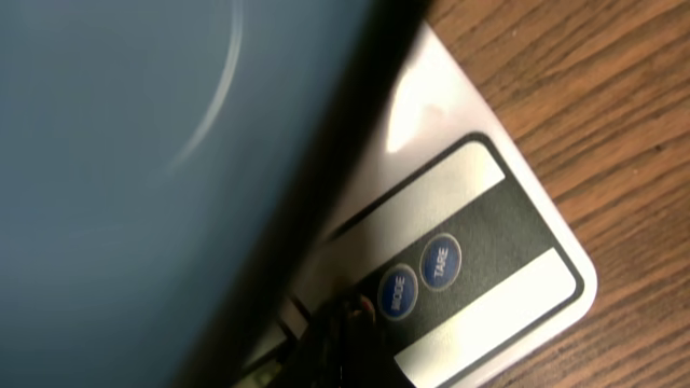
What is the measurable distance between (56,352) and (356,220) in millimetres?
103

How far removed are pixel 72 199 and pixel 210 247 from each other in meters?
0.049

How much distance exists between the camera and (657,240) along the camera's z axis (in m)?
0.109

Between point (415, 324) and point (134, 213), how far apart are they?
0.092 meters

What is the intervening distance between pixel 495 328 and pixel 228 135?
0.096 meters

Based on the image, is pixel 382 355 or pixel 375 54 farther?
pixel 375 54

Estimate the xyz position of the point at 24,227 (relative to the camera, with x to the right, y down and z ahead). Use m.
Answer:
(-0.104, 0.011, 0.112)

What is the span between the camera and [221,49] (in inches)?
4.16

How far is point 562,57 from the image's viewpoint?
11.0 centimetres

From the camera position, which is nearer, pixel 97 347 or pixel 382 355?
pixel 382 355

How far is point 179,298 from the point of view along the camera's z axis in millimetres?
108

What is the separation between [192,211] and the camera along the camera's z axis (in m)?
0.109

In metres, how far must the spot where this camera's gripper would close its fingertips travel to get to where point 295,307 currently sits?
0.013

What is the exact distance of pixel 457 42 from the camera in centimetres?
11.3

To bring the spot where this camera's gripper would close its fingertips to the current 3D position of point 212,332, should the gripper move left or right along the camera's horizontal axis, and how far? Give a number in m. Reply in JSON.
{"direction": "left", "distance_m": 0.040}

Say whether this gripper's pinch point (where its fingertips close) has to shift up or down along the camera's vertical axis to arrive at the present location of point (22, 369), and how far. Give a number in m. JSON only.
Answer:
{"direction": "down", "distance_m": 0.021}

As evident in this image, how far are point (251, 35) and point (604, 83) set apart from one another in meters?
0.110

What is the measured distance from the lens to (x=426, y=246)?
0.095m

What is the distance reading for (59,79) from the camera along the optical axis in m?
0.110

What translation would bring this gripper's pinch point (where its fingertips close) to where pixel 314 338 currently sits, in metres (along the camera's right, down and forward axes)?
(-0.005, -0.005, -0.025)

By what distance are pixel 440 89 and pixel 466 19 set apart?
0.125 ft

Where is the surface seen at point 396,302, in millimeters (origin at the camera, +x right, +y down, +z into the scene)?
(14, 30, 97)

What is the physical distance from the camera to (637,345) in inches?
4.32

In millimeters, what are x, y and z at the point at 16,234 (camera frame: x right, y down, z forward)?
(-107, 13, 113)
